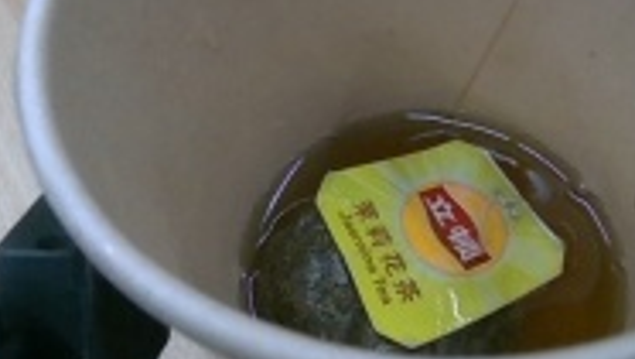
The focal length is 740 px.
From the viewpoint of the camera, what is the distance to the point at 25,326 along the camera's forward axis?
72mm

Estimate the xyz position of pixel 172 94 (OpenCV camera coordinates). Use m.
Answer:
(-0.017, -0.010, 0.087)

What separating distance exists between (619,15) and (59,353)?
2.89 inches

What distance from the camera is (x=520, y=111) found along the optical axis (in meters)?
0.115

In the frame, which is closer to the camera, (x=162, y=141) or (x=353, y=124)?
(x=162, y=141)

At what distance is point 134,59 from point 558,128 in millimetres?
64

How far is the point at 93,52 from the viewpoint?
0.238ft

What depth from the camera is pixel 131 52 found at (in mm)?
79

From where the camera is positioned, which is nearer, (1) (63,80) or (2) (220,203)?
(1) (63,80)

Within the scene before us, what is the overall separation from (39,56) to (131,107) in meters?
0.016

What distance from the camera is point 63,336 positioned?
7.2 centimetres

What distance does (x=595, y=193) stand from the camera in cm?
10.6

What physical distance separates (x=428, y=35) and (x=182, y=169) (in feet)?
0.142

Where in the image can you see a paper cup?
[448,35]

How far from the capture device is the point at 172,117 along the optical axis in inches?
3.46

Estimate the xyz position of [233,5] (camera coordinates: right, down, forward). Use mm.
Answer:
(-10, -22, 92)

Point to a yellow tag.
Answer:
(442,241)

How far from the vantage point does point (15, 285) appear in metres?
0.070

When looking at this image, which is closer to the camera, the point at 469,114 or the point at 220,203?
the point at 220,203
